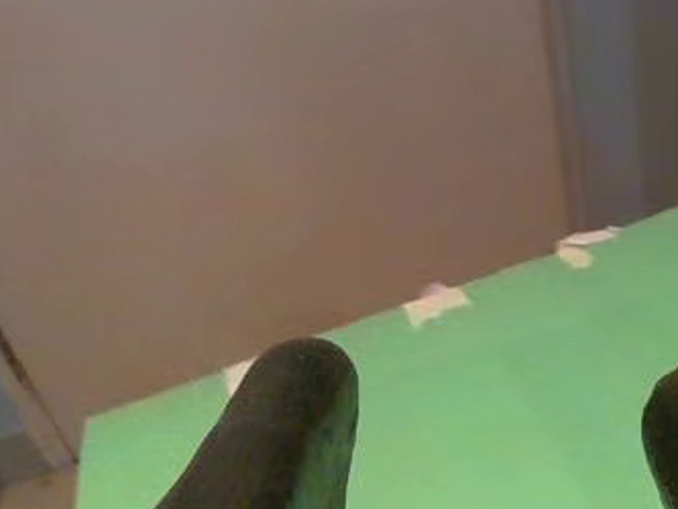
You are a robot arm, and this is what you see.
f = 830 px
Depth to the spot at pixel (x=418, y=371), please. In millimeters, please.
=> 503 mm
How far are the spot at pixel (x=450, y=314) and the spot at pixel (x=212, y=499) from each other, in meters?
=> 0.492 m
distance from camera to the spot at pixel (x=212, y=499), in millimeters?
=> 67 mm
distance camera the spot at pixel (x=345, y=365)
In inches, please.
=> 3.9 in
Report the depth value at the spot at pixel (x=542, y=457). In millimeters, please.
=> 406 mm
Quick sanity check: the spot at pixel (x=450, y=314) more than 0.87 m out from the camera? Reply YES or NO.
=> NO
